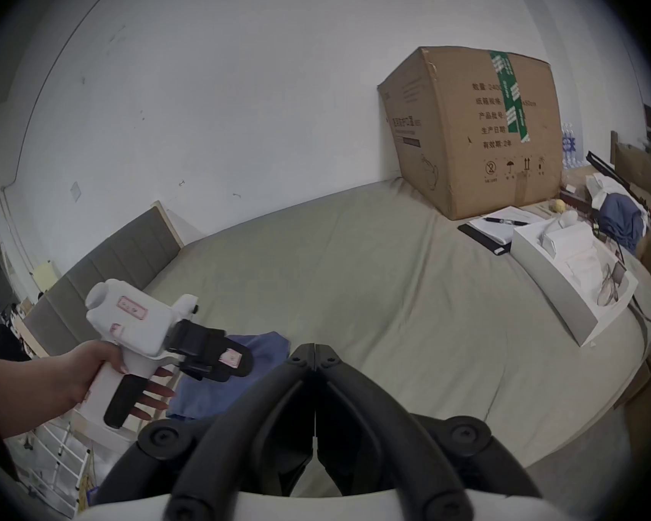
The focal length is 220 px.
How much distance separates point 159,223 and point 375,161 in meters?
1.402

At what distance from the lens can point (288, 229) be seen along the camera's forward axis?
88.7 centimetres

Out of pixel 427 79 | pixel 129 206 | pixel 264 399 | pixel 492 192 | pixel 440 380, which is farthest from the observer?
pixel 129 206

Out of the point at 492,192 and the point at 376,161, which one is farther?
the point at 376,161

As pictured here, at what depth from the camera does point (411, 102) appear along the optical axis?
0.555m

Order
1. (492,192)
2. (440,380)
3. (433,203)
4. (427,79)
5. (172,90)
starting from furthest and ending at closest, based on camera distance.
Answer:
(172,90), (433,203), (492,192), (427,79), (440,380)

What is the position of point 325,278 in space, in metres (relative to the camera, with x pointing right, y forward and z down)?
(0.000, 0.525, 0.045)

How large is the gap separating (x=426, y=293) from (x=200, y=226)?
4.568 ft

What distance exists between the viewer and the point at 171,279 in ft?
2.843

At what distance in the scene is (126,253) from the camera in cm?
86.2

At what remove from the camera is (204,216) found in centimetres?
124.4

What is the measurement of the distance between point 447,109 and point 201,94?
3.946ft

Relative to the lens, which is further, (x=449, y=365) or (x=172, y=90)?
(x=172, y=90)

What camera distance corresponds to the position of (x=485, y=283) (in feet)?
1.158

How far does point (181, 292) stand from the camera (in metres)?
0.710

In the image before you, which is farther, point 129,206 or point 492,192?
point 129,206

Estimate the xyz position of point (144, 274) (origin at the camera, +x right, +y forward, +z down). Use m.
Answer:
(-1.045, 0.965, 0.088)

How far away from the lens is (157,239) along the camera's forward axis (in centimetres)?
111.7

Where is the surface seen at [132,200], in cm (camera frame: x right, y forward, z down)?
(-145.1, 116.5, -45.1)

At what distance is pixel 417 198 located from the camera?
759 mm

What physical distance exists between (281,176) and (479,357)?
114.9 centimetres

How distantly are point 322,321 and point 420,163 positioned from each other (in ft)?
2.193

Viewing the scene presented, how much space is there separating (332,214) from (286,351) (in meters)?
0.621
